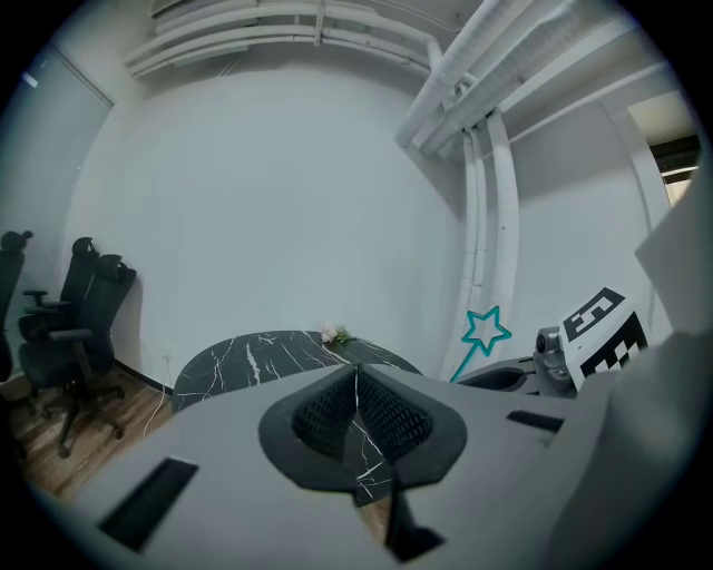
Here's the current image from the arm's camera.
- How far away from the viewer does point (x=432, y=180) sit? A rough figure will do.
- 1076 mm
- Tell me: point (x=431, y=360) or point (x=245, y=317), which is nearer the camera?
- Point (x=245, y=317)
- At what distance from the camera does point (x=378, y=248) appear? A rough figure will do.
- 1005 mm
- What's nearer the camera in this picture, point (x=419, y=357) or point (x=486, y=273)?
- Point (x=486, y=273)
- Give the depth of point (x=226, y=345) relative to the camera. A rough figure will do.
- 584 mm
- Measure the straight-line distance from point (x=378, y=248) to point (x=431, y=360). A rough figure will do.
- 930 mm
